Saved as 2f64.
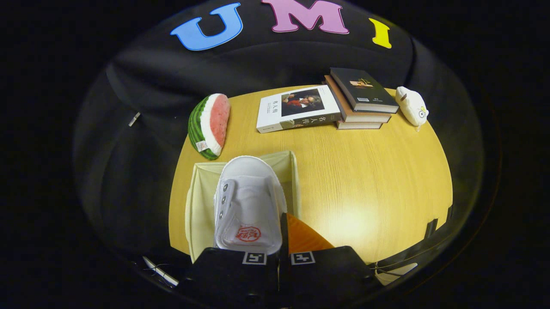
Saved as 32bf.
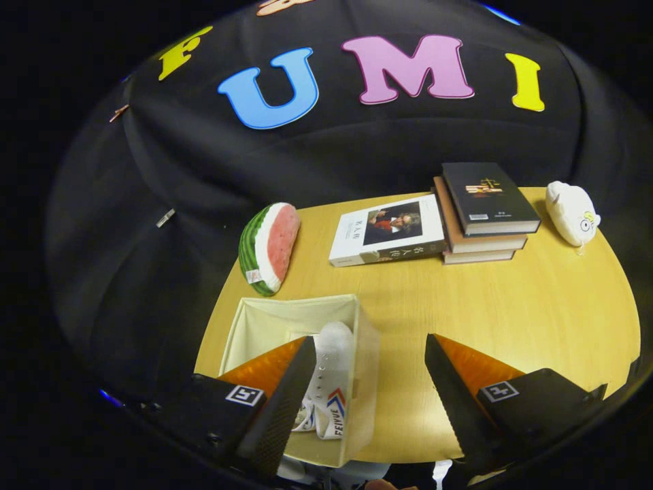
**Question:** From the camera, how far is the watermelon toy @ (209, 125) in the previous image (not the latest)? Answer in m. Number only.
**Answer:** 0.41

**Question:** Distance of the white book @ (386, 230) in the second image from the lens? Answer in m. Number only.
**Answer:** 0.49

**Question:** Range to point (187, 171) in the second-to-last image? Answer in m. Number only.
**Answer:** 0.51

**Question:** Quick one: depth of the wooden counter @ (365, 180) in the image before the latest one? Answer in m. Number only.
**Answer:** 0.34

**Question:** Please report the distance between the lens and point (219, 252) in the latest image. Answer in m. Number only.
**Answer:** 0.99

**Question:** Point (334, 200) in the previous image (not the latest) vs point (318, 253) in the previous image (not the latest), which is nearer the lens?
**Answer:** point (318, 253) in the previous image (not the latest)

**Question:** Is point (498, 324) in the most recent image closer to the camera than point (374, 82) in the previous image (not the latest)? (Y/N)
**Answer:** Y

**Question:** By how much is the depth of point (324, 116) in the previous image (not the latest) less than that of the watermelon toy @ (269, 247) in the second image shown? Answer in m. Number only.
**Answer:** 0.17

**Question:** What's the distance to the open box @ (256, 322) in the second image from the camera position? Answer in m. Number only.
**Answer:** 0.36

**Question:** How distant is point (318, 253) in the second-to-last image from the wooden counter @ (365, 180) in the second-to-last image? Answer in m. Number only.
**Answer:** 0.35

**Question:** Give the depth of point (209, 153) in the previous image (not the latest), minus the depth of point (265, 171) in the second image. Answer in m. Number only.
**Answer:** -0.32

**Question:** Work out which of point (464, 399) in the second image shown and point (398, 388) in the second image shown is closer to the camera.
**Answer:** point (464, 399) in the second image shown

